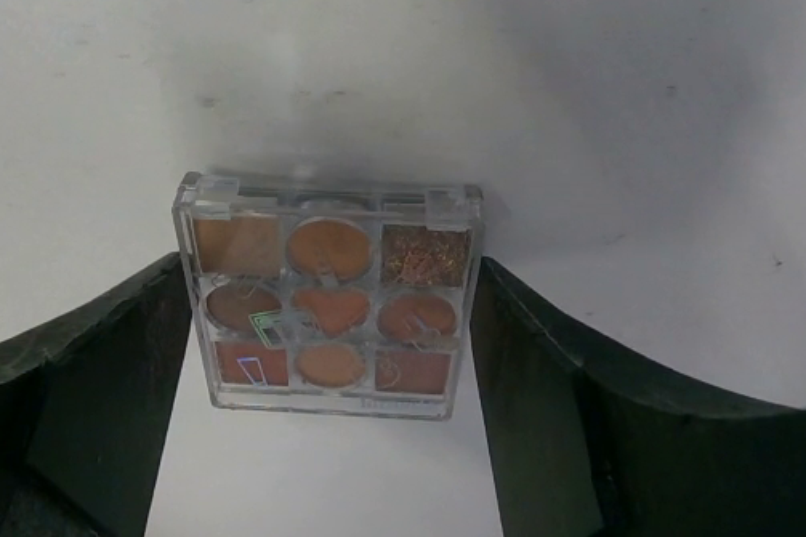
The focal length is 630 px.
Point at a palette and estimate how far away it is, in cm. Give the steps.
Pixel: (334, 289)
Endpoints: (189, 290), (470, 303)
Size in the image = sqrt((470 - 189)^2 + (303 - 290)^2) = 281 px
Actual size: about 6.3 cm
Depth = focal length * actual size / size in the image = 630 * 6.3 / 281 = 14.1 cm
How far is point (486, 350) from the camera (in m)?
0.127
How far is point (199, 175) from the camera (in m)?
0.140
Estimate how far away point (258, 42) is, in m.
0.121
